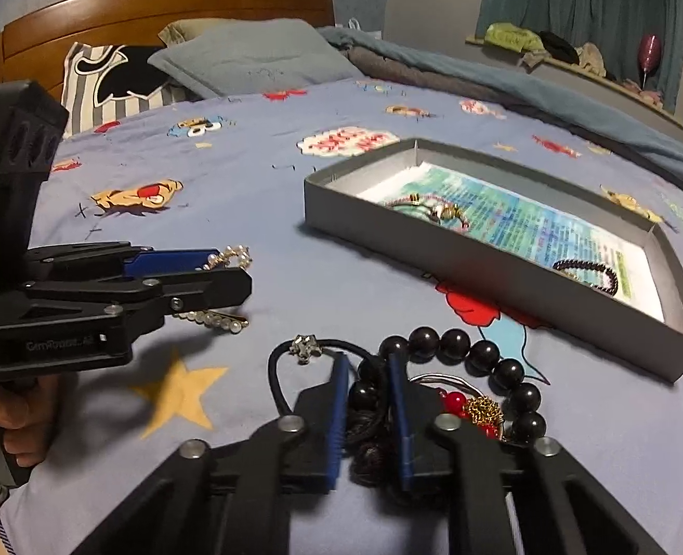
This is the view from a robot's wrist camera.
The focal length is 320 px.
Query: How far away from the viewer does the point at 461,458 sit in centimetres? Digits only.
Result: 6.2
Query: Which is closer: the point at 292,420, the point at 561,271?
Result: point at 292,420
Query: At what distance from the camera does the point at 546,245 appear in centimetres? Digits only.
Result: 22.3
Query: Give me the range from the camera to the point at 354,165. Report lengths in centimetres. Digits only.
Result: 27.0
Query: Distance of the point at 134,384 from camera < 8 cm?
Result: No
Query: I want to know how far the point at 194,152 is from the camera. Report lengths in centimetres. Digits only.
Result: 38.6
